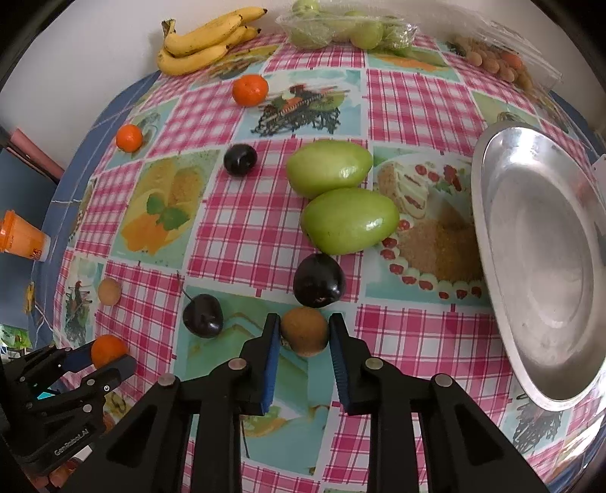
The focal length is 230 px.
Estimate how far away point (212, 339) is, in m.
0.141
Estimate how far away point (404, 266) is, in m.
0.132
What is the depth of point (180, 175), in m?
0.190
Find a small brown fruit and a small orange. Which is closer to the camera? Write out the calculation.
Small brown fruit: at (303, 327), depth ≈ 11.1 cm
Small orange: at (249, 91), depth ≈ 17.6 cm
Comparison: 11.1 < 17.6
Closer to the camera: small brown fruit
